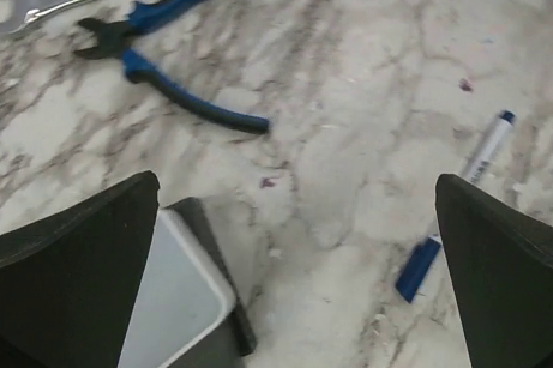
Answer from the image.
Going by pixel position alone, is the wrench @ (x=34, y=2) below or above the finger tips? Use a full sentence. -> The wrench @ (x=34, y=2) appears above the finger tips in the shot.
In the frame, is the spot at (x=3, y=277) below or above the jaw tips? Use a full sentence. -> In the frame, the spot at (x=3, y=277) is below the jaw tips.
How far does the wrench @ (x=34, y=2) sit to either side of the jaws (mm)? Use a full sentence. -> The off-center distance of the wrench @ (x=34, y=2) from the gripper centerline is 198 mm to the left.
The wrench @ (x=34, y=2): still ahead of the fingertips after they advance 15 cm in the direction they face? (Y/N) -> Y
